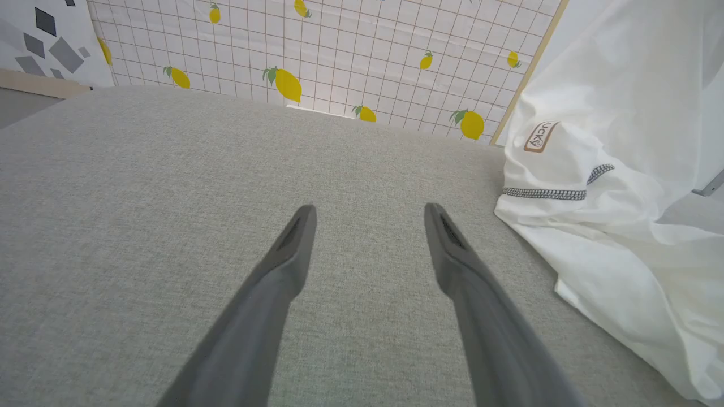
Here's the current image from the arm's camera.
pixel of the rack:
Not in frame
